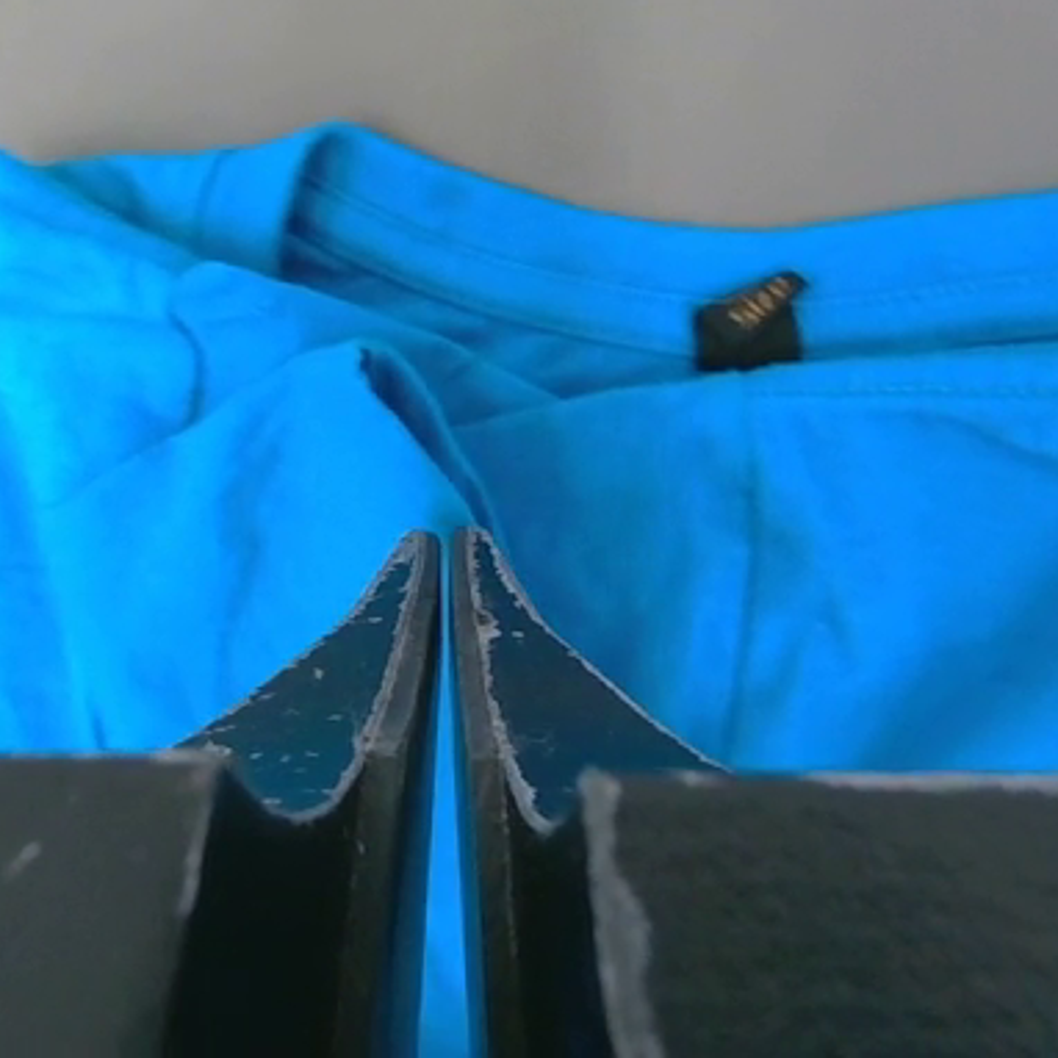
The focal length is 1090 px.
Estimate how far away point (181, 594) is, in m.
0.17
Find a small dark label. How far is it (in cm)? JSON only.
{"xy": [754, 322], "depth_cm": 17.0}
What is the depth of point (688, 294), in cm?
17.5
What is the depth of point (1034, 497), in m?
0.15
